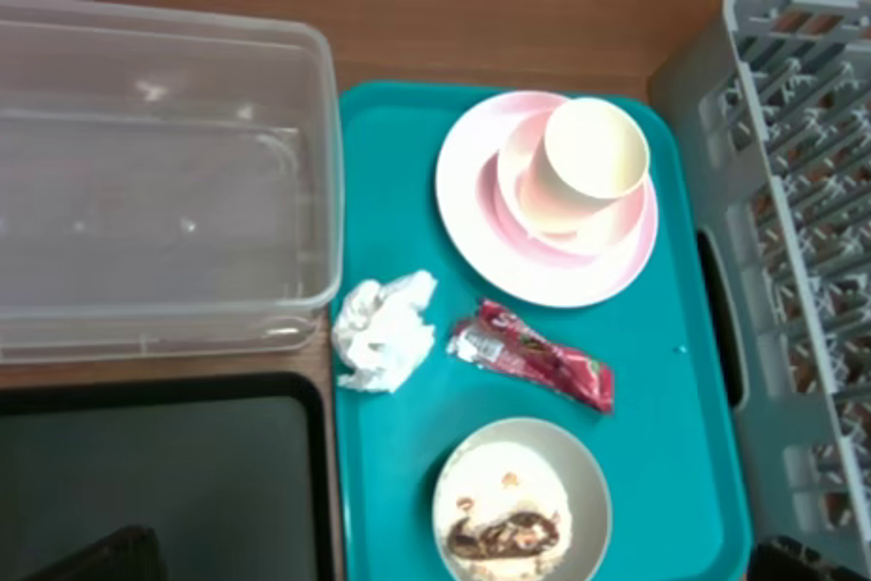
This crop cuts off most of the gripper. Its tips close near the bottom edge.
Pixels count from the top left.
Find: distance between gripper tips and the white napkin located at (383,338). Spell it out. twenty-nine centimetres
For the red snack wrapper, what's the left/right correction for the gripper? Spell it out. right by three centimetres
how far forward must the claw go to be level with the red snack wrapper
Spell it out. thirty-three centimetres
